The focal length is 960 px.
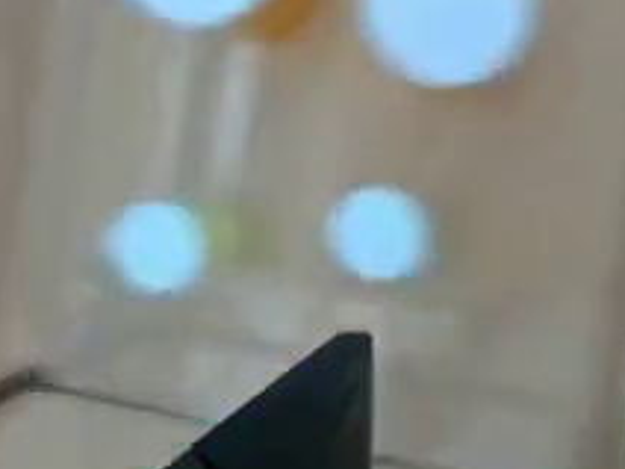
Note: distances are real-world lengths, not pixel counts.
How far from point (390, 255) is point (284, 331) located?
8.2 cm

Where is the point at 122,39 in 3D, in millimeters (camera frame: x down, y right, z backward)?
(-68, -65, -339)

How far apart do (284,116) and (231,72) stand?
0.024 metres

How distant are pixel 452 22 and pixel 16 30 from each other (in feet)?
0.692

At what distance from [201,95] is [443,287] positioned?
0.349ft

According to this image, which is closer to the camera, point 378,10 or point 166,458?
point 378,10

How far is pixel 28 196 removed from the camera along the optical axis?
15.67 inches

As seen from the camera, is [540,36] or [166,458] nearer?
[540,36]

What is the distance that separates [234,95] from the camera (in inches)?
13.11

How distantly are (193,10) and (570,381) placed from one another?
17.2cm

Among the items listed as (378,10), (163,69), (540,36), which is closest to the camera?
(378,10)

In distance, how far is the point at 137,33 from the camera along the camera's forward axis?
33.8 centimetres

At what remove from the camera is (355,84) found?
12.77 inches

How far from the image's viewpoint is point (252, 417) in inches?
3.36

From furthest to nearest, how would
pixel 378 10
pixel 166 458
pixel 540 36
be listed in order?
pixel 166 458, pixel 540 36, pixel 378 10

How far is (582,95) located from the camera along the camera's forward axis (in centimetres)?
31.0

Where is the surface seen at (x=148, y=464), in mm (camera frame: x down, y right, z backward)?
(93, -65, -398)

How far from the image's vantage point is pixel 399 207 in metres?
0.264

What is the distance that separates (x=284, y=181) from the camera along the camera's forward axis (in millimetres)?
332

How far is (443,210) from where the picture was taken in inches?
12.68

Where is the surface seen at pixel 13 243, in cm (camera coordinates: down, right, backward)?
(0.4, -12.0, -40.1)

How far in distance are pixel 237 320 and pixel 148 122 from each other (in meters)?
0.075
